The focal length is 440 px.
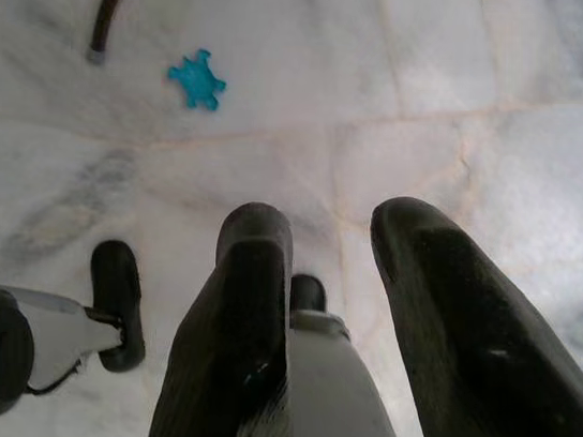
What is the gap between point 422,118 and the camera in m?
0.623

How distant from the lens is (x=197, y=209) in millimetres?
629

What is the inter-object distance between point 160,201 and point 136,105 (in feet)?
0.486

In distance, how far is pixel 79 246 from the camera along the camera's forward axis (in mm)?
636

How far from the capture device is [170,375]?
6.6cm

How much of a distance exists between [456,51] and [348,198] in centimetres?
26.4

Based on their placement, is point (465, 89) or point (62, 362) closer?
point (62, 362)

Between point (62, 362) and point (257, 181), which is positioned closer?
point (62, 362)

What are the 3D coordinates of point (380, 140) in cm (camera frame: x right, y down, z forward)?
(12.9, -11.2, 62.3)

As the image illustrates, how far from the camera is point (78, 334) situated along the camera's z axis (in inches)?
17.69

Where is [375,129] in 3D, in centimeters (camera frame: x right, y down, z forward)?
(12.1, -12.9, 62.3)

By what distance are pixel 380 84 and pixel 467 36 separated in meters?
0.144

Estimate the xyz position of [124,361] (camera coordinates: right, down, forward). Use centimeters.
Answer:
(-23.8, 20.4, 61.2)

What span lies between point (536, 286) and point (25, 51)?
834 mm

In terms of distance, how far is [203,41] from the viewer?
62.4 cm

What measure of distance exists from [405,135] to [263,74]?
0.225m

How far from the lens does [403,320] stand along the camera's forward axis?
7.6 centimetres

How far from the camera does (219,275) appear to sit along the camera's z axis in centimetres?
7.2

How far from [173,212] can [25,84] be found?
1.001ft

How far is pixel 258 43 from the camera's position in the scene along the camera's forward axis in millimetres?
623
